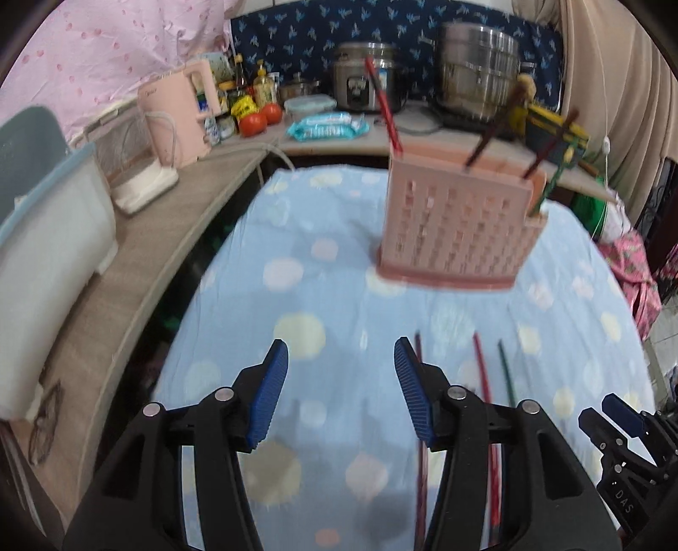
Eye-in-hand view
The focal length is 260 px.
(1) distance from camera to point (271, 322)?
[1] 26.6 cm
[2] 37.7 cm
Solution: 1
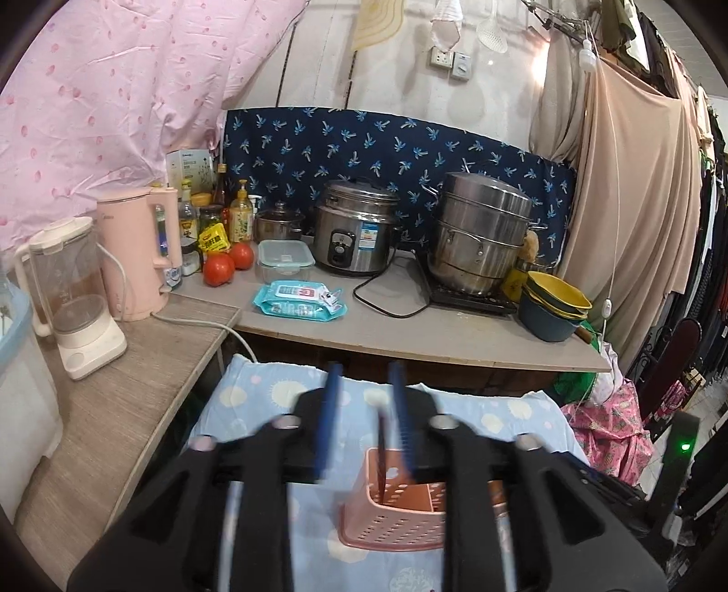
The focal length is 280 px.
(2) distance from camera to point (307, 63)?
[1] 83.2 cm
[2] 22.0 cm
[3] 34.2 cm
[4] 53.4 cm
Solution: 1
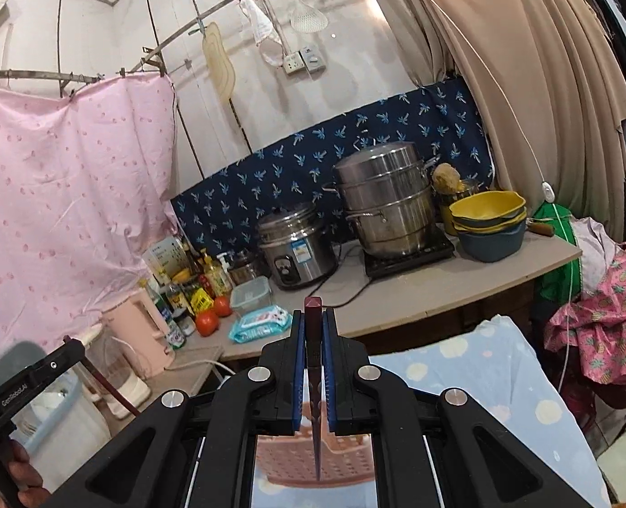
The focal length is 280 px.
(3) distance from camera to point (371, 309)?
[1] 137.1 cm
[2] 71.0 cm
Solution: 2
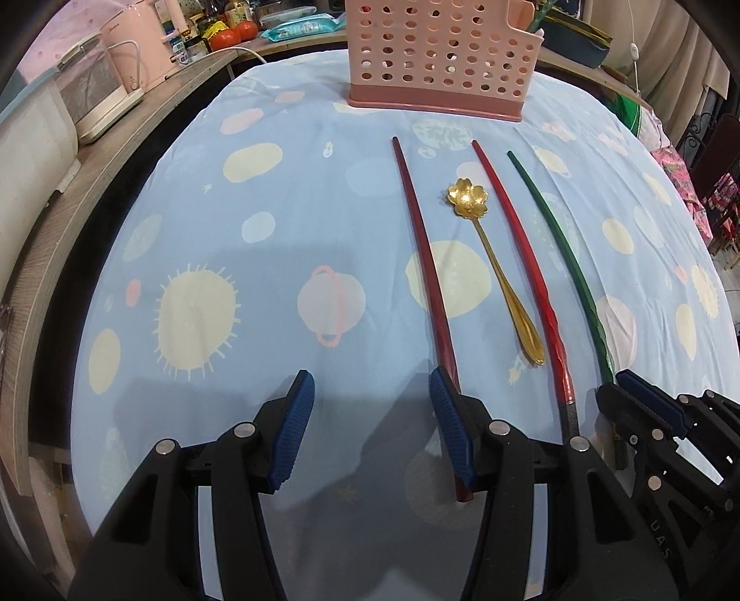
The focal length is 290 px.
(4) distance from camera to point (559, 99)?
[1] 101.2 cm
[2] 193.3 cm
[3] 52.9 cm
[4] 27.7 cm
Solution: 4
